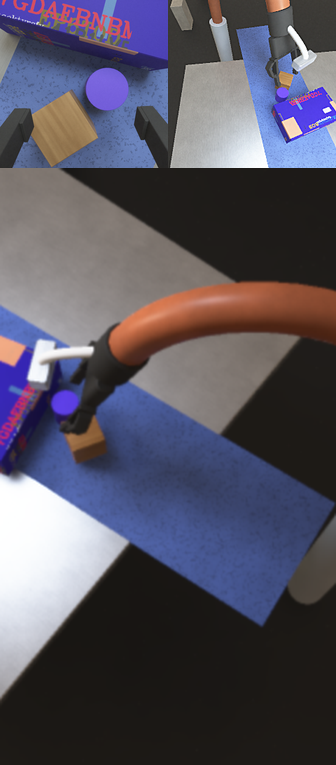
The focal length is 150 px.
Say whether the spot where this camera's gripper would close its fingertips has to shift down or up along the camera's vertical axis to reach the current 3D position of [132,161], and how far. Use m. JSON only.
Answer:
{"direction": "down", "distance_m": 0.077}

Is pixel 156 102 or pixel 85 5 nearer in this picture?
pixel 85 5

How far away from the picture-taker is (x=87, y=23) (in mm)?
125

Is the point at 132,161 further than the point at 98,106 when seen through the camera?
Yes

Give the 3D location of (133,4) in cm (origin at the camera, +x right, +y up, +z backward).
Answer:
(4.2, 6.7, -12.5)

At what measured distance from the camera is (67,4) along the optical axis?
124 millimetres

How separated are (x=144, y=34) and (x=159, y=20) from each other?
17mm

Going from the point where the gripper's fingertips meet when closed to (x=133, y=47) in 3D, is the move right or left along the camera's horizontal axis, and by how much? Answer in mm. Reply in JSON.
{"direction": "right", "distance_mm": 42}

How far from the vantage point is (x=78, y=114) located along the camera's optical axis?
0.137 metres

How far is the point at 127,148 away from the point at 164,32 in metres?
0.143

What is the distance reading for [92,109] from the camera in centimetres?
18.9

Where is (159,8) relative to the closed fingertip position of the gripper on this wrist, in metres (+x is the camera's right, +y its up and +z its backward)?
(0.064, 0.086, -0.026)

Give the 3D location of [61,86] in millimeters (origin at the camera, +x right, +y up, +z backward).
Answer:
(-29, -4, -188)

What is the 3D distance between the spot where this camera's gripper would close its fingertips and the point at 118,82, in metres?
0.059

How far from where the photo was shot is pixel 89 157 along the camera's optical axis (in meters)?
0.190

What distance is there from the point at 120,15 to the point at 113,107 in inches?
3.27

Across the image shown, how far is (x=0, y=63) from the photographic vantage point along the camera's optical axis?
7.36 inches

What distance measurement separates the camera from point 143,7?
4.94 inches

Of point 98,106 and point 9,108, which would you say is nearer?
point 98,106

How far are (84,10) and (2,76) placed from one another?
0.131 meters

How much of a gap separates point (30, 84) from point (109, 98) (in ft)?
0.335

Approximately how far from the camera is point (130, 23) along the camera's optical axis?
0.125 metres

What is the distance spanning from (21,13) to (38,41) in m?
0.064

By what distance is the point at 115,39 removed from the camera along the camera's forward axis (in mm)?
125

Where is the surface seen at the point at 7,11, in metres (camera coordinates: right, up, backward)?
(-0.064, 0.060, -0.123)
